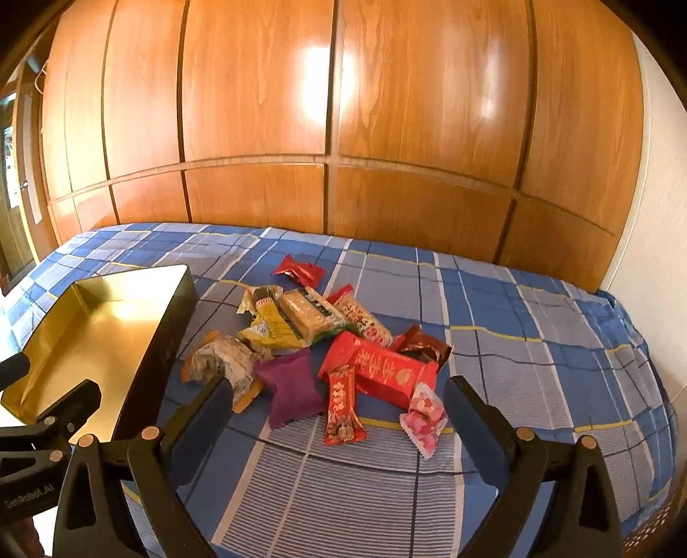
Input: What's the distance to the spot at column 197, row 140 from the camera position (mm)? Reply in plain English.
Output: The spot at column 197, row 140 appears at a camera distance of 474 millimetres.
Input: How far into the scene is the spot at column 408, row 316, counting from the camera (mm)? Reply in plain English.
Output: From the lens, the spot at column 408, row 316 is about 348 millimetres away.
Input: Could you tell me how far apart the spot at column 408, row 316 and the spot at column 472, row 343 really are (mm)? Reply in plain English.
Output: The straight-line distance between the spot at column 408, row 316 and the spot at column 472, row 343 is 96 millimetres.
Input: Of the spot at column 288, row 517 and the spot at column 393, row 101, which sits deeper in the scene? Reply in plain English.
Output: Of the spot at column 288, row 517 and the spot at column 393, row 101, the camera is farther from the spot at column 393, row 101.
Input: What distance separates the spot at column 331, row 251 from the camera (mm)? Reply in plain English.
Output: The scene depth at the spot at column 331, row 251 is 473 millimetres.
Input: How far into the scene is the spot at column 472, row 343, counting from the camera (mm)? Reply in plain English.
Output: From the lens, the spot at column 472, row 343 is about 310 millimetres away.
